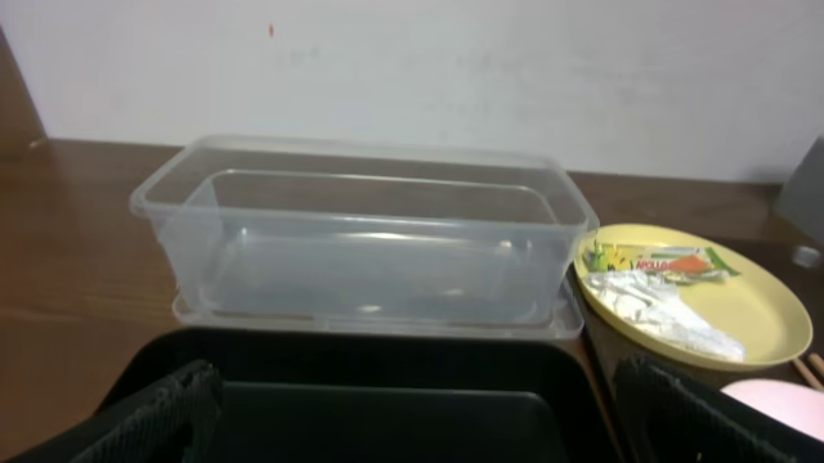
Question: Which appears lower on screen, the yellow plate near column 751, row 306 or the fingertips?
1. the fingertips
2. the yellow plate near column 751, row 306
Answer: 1. the fingertips

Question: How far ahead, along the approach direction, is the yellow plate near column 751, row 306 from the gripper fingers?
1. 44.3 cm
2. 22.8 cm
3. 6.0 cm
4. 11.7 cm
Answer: 2. 22.8 cm

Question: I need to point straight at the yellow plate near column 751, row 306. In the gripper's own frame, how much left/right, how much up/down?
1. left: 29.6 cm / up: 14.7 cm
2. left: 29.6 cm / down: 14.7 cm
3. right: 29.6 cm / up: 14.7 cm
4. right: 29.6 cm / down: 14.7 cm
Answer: 4. right: 29.6 cm / down: 14.7 cm

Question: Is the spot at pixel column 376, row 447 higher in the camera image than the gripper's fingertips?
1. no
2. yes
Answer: 1. no

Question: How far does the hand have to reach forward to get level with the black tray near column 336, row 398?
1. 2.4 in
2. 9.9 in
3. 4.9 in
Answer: 3. 4.9 in

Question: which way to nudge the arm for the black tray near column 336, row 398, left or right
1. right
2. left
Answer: 2. left

